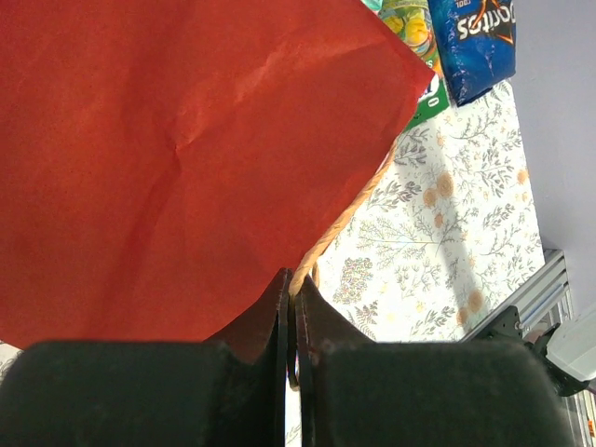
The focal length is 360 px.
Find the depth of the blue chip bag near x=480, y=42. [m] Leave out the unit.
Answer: 0.536
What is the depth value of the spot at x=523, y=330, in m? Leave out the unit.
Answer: 0.672
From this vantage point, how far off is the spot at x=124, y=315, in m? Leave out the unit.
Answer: 0.166
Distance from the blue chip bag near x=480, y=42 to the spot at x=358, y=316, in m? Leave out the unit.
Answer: 0.444
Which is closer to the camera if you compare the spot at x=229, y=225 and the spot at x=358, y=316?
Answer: spot at x=229, y=225
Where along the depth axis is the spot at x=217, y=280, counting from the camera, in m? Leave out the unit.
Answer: 0.161
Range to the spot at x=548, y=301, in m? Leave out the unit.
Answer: 0.719
